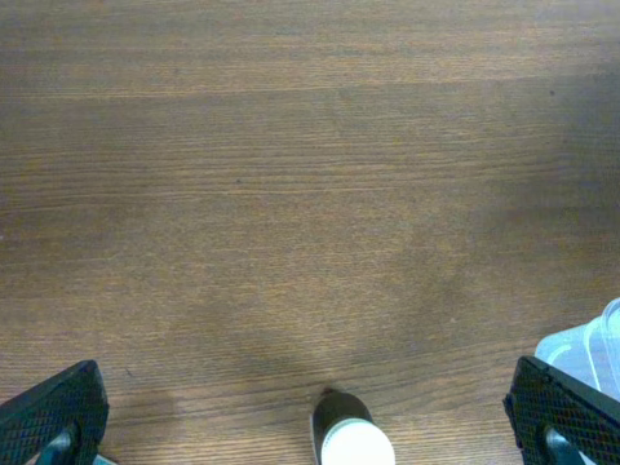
Depth reading at the spot at x=339, y=313 (centimetres)?
Answer:
30.7
Which of the spot at x=203, y=384 and the small white-capped bottle at x=351, y=443 is at the front, depth-wise?
Answer:
small white-capped bottle at x=351, y=443
Camera-to-spot at x=231, y=367 range (centimetres)?
Answer:
29.2
Depth estimate for the spot at x=70, y=292, please. Use centimetres.
Answer:
30.9
